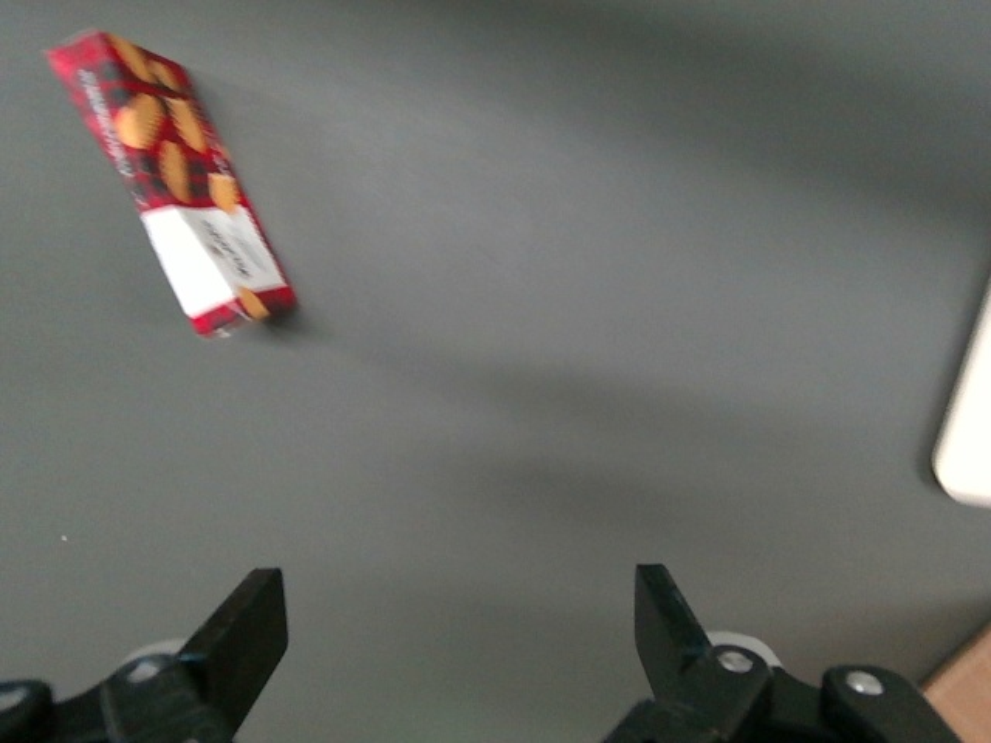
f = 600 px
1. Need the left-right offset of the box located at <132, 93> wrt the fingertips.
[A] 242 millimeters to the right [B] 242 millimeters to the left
B
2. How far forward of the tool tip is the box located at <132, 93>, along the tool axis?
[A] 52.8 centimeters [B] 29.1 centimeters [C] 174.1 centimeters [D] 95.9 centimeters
B
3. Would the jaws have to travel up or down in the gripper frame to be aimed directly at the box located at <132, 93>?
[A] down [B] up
B
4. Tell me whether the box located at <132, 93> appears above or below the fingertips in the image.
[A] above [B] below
A
